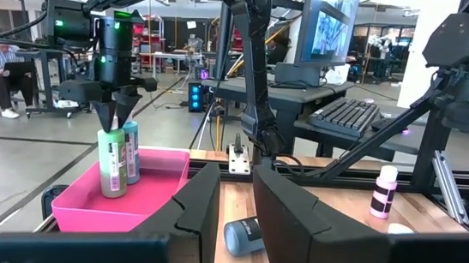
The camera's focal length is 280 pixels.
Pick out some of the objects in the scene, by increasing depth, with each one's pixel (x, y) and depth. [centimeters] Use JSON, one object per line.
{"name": "blue bottle", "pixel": [243, 236], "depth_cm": 41.3}
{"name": "pink plastic bin", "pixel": [82, 207], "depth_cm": 50.7}
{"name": "white bottle cap", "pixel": [389, 173], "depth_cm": 51.5}
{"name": "white and pink bottle", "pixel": [381, 203], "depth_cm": 52.6}
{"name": "black computer mouse", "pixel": [381, 123], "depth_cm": 85.1}
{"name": "black keyboard", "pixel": [351, 117], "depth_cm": 91.5}

